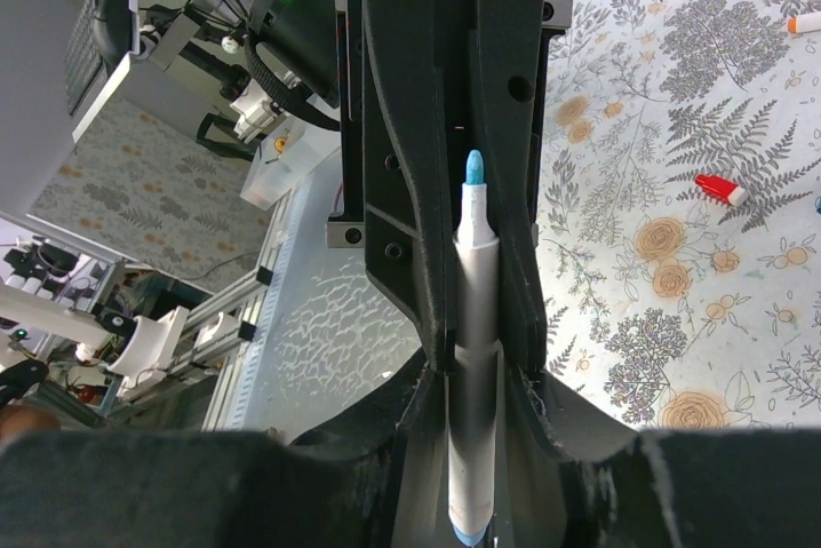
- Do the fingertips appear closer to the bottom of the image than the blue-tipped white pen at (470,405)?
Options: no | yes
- no
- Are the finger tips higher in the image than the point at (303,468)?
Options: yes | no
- yes
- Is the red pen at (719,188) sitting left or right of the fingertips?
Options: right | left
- right
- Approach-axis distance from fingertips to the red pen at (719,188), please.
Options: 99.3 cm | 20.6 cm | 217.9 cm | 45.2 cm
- 20.6 cm
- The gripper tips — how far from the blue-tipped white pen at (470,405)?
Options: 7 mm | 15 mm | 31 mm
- 31 mm
